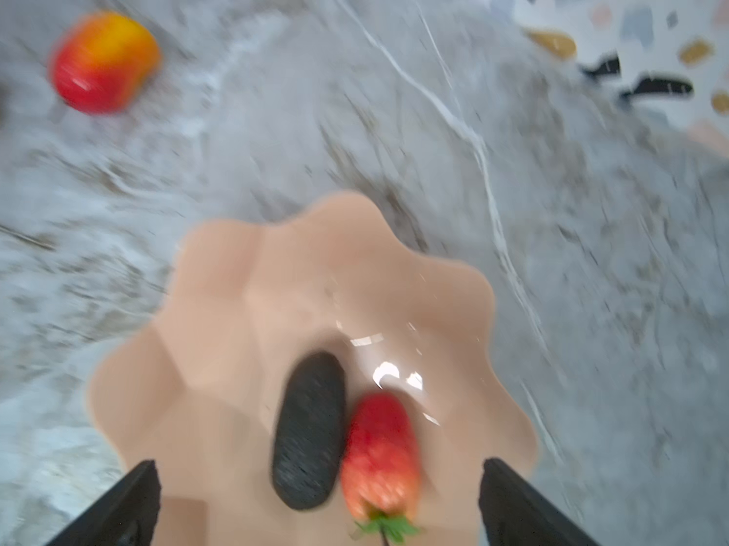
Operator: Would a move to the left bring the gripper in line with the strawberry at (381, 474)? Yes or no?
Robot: No
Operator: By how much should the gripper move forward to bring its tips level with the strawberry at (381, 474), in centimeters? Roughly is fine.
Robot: About 6 centimeters, forward only.
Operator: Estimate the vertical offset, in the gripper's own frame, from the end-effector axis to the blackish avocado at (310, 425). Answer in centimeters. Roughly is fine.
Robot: Shift 7 centimeters down.
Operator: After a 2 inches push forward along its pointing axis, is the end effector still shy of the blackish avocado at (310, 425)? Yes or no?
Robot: Yes
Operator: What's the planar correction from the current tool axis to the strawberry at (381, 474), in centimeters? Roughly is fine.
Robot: It's 4 centimeters right and 9 centimeters down in the gripper's frame.
